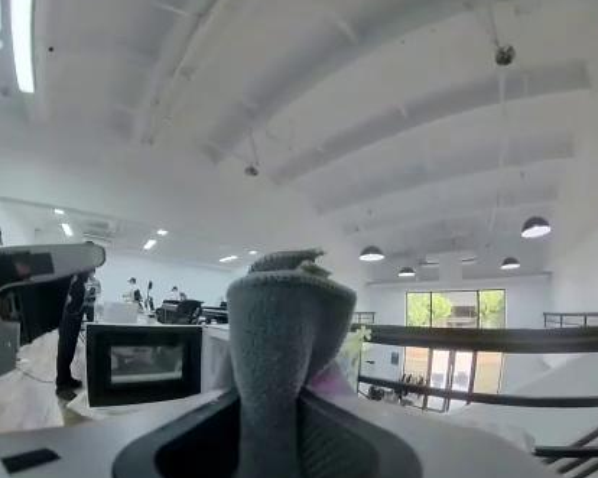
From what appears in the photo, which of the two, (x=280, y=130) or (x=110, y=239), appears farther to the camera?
(x=110, y=239)

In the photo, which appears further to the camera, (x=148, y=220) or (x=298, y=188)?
(x=298, y=188)

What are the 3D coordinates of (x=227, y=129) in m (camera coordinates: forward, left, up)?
(3.059, 1.011, 1.673)

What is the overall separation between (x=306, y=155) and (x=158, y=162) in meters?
2.520

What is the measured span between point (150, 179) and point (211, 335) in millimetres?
3442

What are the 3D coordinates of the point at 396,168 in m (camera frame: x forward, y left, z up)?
(3.972, -1.805, 1.339)

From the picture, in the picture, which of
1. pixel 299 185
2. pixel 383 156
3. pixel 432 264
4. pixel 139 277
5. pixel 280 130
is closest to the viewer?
pixel 280 130

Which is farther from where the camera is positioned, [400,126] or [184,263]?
[184,263]

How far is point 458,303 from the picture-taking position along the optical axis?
5.829 meters

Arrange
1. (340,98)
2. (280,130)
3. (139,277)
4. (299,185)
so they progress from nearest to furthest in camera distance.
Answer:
(340,98), (280,130), (299,185), (139,277)

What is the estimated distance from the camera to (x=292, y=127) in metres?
3.233

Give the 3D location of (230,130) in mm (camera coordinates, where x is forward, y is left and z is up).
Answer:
(3100, 979, 1664)

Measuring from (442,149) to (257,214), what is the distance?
357.6 centimetres

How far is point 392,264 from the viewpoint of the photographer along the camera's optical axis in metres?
6.802

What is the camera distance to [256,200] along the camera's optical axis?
4.480m

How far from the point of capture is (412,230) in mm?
5655

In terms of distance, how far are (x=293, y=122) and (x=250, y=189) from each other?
1722 millimetres

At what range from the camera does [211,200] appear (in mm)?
3792

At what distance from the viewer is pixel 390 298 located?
23.283ft

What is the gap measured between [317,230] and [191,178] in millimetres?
3283

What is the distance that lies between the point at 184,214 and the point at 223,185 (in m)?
0.956

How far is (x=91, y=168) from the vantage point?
2346 millimetres

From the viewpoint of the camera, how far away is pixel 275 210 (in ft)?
15.752
